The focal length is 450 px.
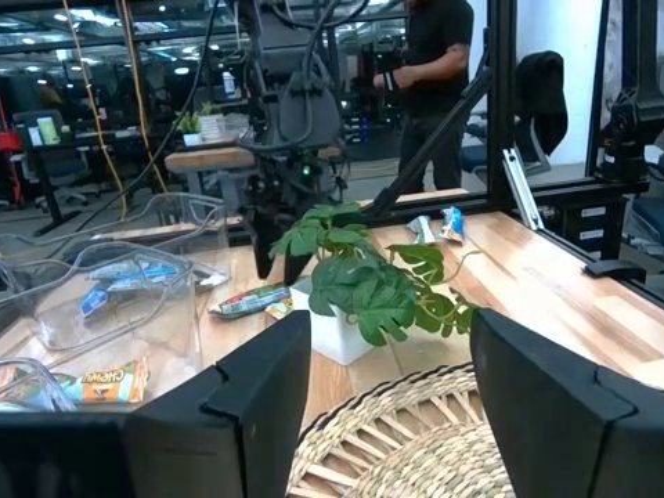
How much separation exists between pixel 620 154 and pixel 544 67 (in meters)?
1.93

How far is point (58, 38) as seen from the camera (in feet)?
11.94

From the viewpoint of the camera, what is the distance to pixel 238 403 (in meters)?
0.06

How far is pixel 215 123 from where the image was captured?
2.09 metres

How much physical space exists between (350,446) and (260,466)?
261 millimetres

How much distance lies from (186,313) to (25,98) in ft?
13.91

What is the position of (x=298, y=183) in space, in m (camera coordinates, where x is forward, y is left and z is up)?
(0.482, 0.036, 0.070)

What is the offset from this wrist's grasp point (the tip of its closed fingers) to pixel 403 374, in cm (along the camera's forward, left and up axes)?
(27.6, -4.7, -8.8)

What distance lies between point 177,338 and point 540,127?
2567 millimetres

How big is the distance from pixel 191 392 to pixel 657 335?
455 mm

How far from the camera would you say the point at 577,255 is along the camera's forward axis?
569mm

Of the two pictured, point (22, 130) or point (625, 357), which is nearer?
point (625, 357)

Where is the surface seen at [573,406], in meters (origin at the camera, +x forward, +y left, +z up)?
(0.063, -0.035, -0.023)

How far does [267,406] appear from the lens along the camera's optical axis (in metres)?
0.07

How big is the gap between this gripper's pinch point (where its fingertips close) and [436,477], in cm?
20.5

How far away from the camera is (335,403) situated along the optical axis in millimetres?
361

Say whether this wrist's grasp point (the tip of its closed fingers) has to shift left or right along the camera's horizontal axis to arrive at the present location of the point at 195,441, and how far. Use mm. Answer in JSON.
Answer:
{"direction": "left", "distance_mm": 30}

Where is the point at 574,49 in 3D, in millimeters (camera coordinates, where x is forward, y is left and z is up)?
(2672, -1491, 1228)

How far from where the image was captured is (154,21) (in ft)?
11.91

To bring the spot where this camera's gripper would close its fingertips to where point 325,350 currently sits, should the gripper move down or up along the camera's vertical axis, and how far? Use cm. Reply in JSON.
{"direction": "down", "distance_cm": 7.5}

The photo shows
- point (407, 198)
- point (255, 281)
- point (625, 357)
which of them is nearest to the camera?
point (625, 357)

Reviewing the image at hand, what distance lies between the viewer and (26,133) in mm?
3517

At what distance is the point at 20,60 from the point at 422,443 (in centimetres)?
449.7

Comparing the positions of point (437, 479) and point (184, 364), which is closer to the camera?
point (437, 479)

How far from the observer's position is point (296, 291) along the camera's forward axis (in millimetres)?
404

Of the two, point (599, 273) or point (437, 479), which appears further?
point (599, 273)

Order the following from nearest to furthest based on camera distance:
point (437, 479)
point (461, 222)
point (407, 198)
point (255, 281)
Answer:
point (437, 479) < point (255, 281) < point (461, 222) < point (407, 198)
